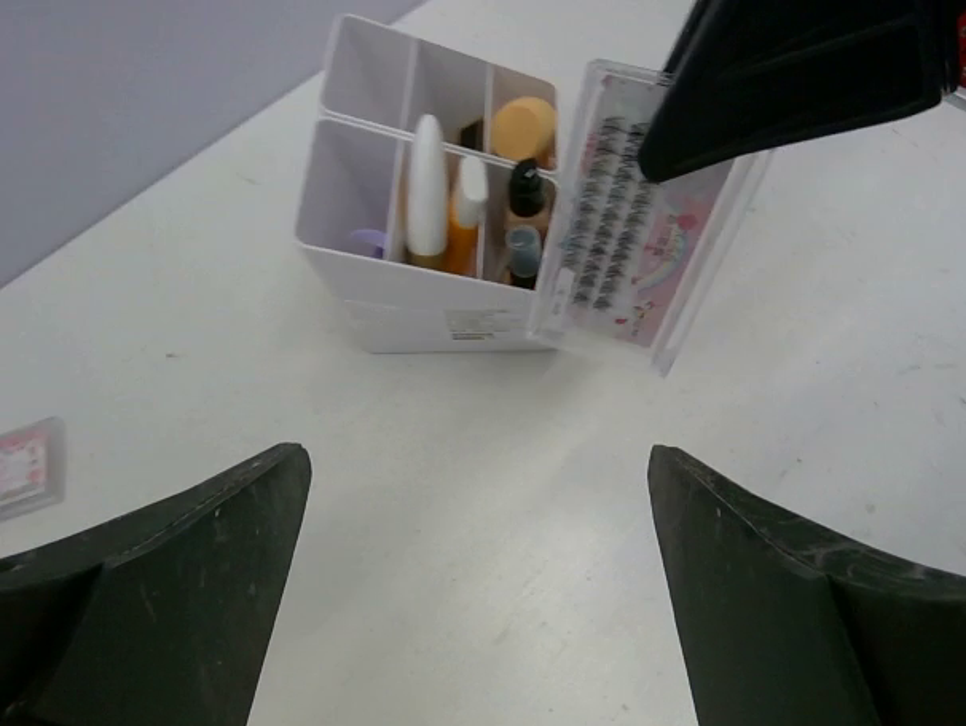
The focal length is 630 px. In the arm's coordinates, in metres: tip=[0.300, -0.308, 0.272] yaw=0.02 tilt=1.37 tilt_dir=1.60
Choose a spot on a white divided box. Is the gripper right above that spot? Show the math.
White divided box: at (388, 78)
Where the gripper would land: (525, 615)
Error right in the image: about -0.087 m
Error up in the image: about 0.350 m
Image right, in the arm's axes = (cos(yaw), sin(yaw)) = (cos(0.02), sin(0.02)) = (1.000, 0.020)
Image up, in the arm's axes = (-sin(yaw), cos(yaw)) = (-0.020, 1.000)
Move = error right * image right + error up * image up = -0.087 * (1.000, 0.020) + 0.350 * (-0.020, 1.000) = (-0.094, 0.348) m
Target = tip + move = (0.300, -0.308) + (-0.094, 0.348) = (0.206, 0.040) m
Distance to move = sqrt((-0.094)^2 + 0.348^2) = 0.360 m
Lined up (within 0.02 m)? 0.360 >= 0.02, so no
